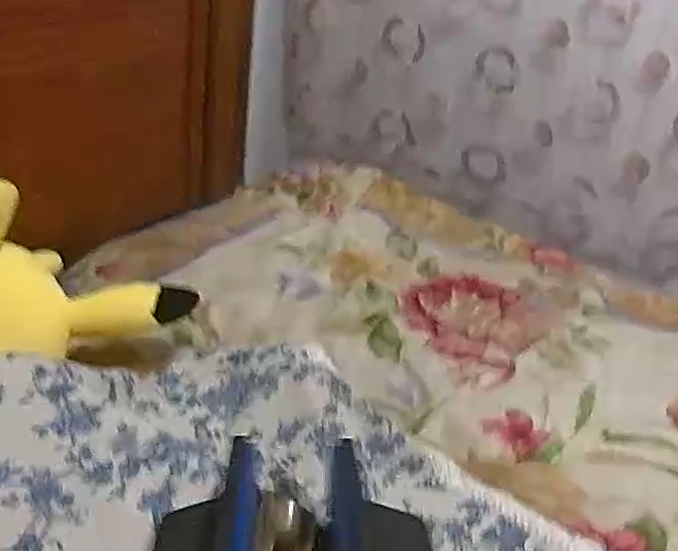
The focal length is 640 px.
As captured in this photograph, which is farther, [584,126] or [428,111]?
[428,111]

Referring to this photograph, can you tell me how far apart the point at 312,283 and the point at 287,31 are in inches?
55.86

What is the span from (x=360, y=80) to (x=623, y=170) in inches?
36.65

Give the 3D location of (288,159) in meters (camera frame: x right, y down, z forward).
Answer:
(-0.190, -0.444, 2.404)

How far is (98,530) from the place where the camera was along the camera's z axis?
0.307 meters

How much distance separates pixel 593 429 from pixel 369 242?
0.582m

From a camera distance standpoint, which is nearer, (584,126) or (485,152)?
(584,126)

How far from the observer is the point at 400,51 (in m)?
2.020

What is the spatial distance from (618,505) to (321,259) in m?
0.676

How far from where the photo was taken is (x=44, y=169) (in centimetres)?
98.5

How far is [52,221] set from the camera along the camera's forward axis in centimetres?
103.5

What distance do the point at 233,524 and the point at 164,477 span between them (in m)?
0.286

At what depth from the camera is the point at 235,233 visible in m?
1.169

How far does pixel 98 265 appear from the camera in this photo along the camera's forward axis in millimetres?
992

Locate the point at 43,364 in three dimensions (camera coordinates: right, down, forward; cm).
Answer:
(-21.4, 6.4, 42.4)

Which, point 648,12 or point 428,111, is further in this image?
point 428,111

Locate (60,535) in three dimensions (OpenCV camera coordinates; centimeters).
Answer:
(-14.9, 14.0, 30.0)

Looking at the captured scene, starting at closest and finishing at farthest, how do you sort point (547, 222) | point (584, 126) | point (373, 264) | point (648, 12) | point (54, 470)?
point (54, 470) → point (373, 264) → point (648, 12) → point (584, 126) → point (547, 222)

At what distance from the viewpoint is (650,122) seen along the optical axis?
68.05 inches

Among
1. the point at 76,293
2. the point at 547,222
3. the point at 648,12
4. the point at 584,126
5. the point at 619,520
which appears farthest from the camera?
the point at 547,222

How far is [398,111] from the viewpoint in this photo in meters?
2.111

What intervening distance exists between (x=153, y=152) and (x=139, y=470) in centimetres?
98.0

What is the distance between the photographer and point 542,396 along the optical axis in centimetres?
91.6
